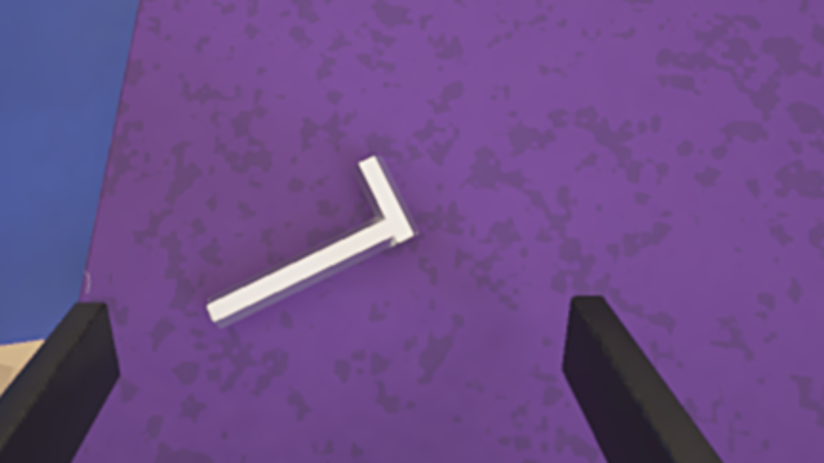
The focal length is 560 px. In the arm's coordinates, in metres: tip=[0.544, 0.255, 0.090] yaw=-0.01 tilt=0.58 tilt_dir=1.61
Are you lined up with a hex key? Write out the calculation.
Hex key: pixel (325, 254)
Going straight down, the gripper lands at: (346, 326)
Offset right in the image ≈ -0.005 m
Offset up in the image ≈ 0.021 m
Image right, in the arm's axes = (cos(yaw), sin(yaw)) = (cos(-0.01), sin(-0.01)) = (1.000, -0.010)
Image up, in the arm's axes = (-sin(yaw), cos(yaw)) = (0.010, 1.000)
Move = offset right × image right + offset up × image up = -0.005 × (1.000, -0.010) + 0.021 × (0.010, 1.000) = (-0.005, 0.021) m
Goal = tip + move = (0.544, 0.255) + (-0.005, 0.021) = (0.539, 0.276) m
Distance to move = √((-0.005)² + 0.021²) = 0.022 m
Lined up (within 0.02 m)? 0.022 ≥ 0.02, so no
